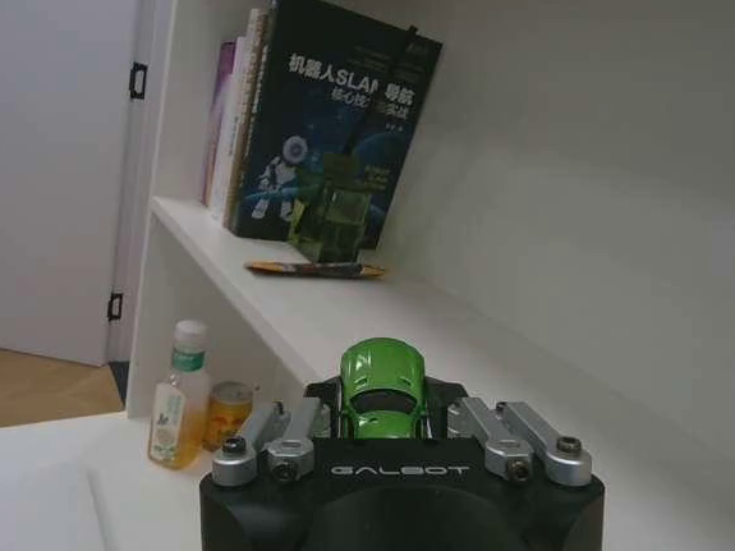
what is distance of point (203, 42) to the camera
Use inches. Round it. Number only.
23
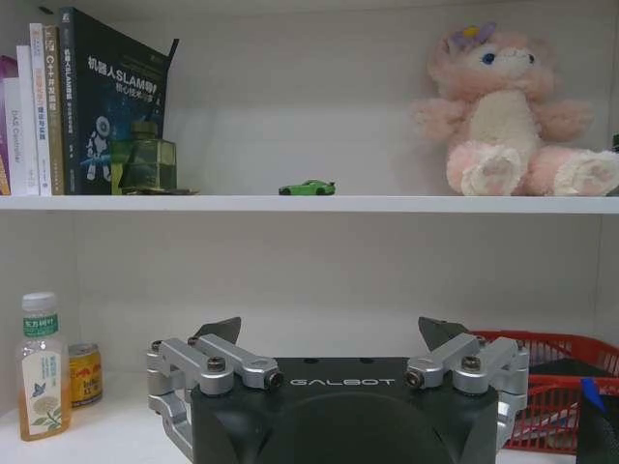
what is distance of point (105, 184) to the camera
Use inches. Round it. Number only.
23
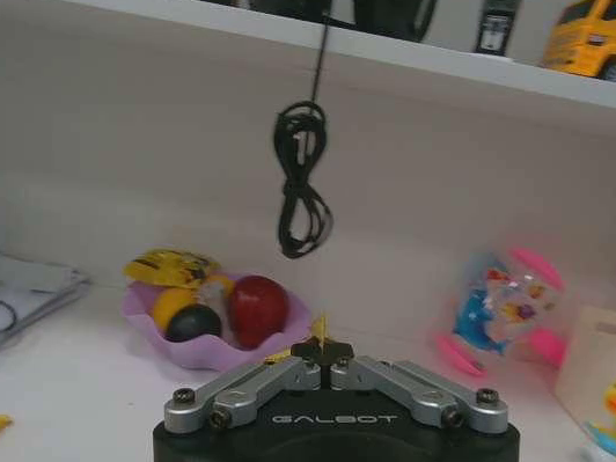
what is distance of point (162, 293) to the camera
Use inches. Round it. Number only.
21
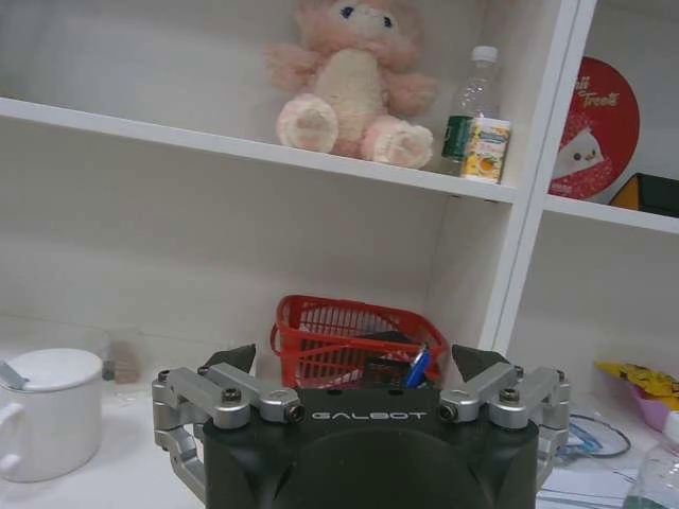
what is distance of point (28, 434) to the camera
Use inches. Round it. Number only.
15
